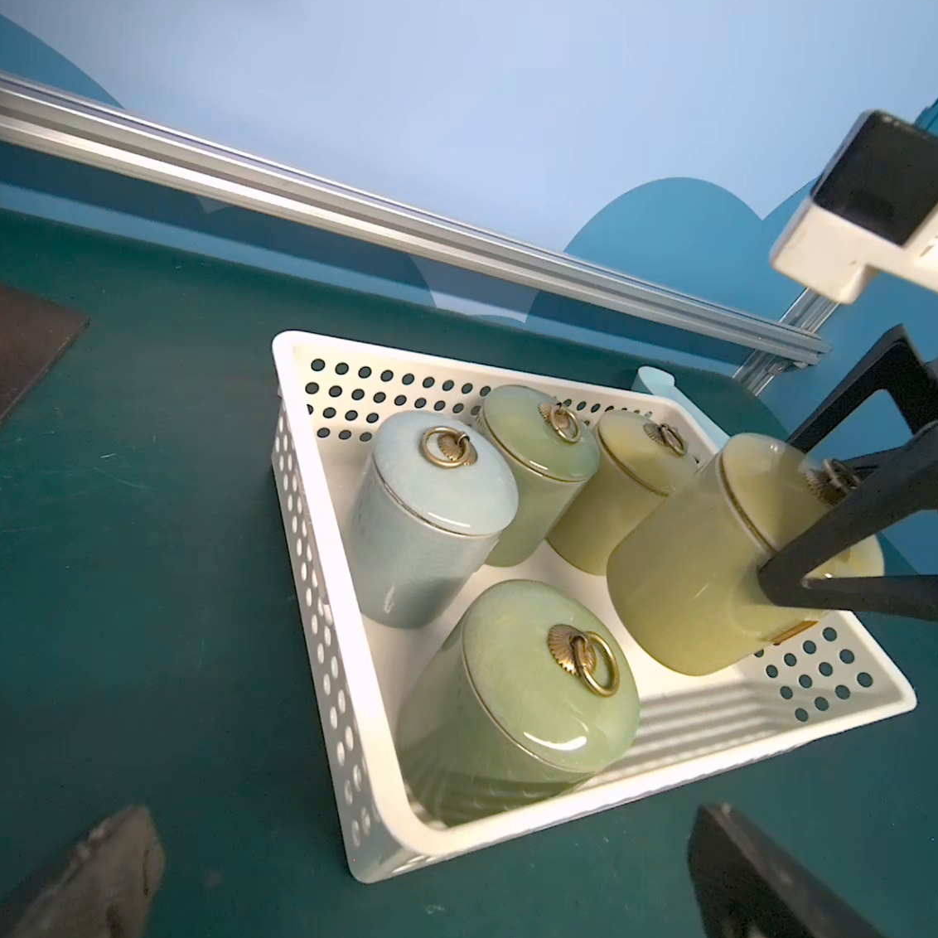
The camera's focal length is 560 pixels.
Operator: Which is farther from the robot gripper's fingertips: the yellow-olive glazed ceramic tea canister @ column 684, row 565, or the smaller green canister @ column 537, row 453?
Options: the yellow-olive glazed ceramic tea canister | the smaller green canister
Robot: the smaller green canister
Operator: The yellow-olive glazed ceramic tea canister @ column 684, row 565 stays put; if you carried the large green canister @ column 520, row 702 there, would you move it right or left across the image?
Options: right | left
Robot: right
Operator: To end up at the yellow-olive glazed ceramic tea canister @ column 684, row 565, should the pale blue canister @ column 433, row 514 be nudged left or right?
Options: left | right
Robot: right
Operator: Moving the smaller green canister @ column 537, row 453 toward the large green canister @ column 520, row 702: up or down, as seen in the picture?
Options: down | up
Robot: down
